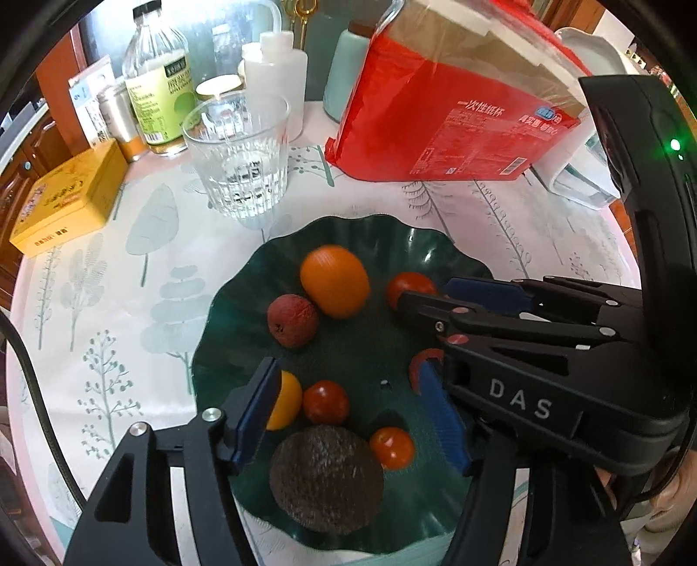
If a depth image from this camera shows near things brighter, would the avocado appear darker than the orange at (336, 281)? No.
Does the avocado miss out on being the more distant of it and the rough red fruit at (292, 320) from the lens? Yes.
